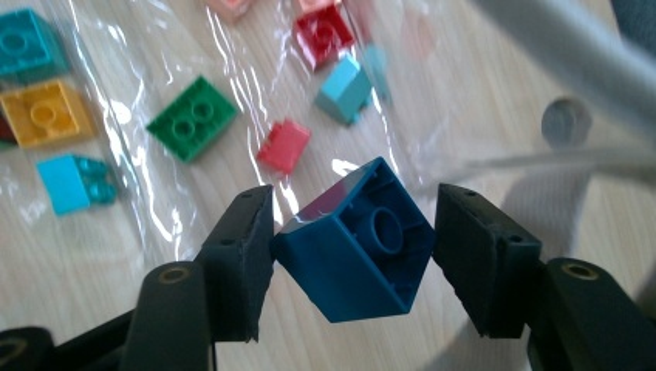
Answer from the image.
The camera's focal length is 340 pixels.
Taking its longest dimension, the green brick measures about 4.7 cm.
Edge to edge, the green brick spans 3.3 cm.
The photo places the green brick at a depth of 20.9 cm.
